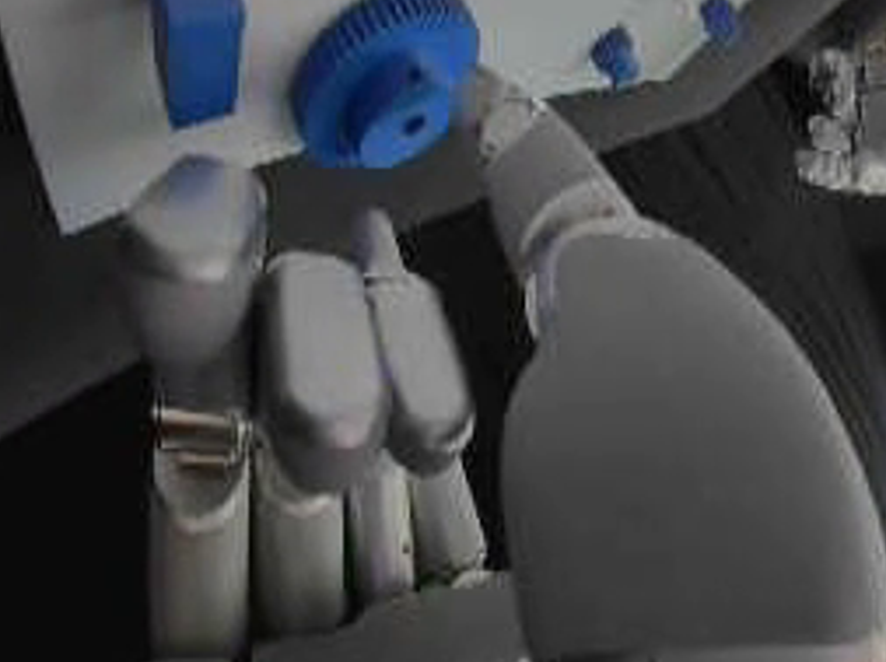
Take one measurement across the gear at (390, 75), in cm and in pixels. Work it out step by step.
Actual size ≈ 6.0 cm
Edge pixels: (299, 136), (473, 20)
Size in the image = sqrt((473 - 299)^2 + (136 - 20)^2) = 209 px
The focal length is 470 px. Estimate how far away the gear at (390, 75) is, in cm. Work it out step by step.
Distance = focal length * actual size / size in the image = 470 * 6.0 / 209 = 13.5 cm
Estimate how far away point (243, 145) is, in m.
0.137
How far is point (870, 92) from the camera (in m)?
0.271
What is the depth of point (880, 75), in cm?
26.7
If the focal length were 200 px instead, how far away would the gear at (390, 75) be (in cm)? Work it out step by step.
Distance = focal length * actual size / size in the image = 200 * 6.0 / 209 = 5.7 cm
